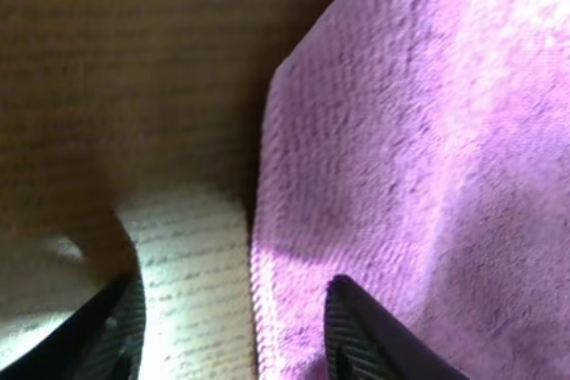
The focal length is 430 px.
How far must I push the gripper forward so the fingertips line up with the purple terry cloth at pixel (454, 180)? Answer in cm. 3.1 centimetres
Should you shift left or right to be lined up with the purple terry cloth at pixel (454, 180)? right
